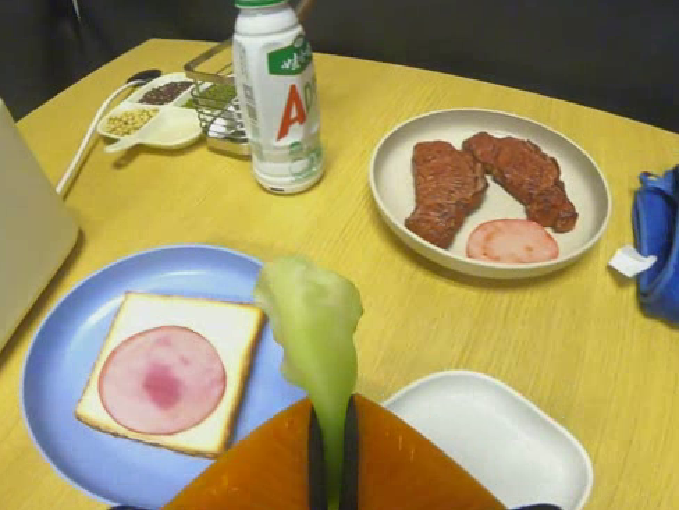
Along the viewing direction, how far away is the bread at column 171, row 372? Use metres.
0.243
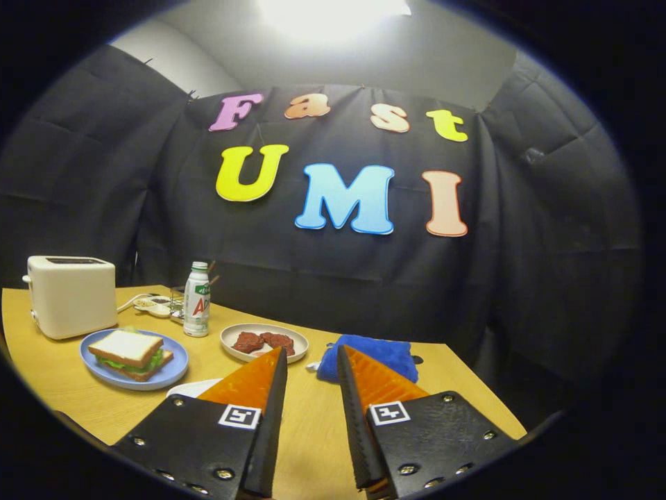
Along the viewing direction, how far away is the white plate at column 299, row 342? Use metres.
0.491
